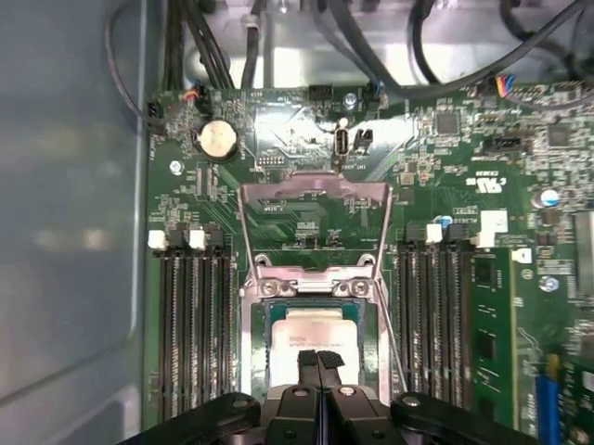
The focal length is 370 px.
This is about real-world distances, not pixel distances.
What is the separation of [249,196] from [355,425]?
131 millimetres

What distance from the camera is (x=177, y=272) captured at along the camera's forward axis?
195 mm

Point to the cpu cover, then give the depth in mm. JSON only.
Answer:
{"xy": [316, 187], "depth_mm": 196}

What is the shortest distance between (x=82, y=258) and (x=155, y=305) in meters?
0.06

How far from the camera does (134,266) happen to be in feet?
0.62

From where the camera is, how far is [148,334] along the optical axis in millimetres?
193

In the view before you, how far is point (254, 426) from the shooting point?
0.10m

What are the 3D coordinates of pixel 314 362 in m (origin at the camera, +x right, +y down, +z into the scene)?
(0.008, 0.054, 0.145)

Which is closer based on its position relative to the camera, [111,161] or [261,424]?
[261,424]

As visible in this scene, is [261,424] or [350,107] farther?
[350,107]

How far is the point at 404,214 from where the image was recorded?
0.636ft

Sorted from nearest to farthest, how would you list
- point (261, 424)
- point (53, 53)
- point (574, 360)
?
point (261, 424)
point (53, 53)
point (574, 360)

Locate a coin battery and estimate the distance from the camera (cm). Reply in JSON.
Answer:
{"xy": [218, 139], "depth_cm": 19.5}

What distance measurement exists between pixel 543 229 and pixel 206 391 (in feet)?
0.64

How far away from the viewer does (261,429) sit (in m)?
0.10

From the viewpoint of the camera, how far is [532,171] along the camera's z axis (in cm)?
19.3

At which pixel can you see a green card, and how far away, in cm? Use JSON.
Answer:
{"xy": [487, 343], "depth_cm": 16.8}

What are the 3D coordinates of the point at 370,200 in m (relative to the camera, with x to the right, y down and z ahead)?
(0.040, -0.014, 0.195)

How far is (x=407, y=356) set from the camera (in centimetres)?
18.7

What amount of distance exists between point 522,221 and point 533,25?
119 millimetres
